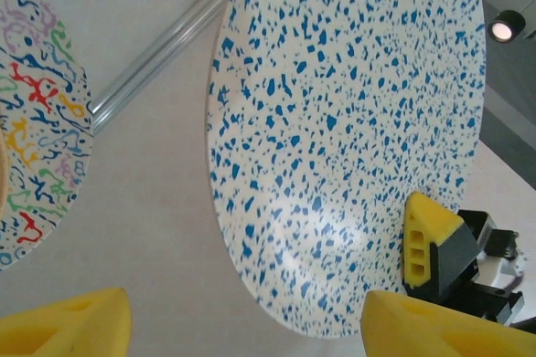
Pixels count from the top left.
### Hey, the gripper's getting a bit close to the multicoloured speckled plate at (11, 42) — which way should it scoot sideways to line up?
Left

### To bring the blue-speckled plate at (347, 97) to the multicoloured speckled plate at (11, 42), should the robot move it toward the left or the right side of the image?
Left

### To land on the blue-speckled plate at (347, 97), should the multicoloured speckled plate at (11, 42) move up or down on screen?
Down

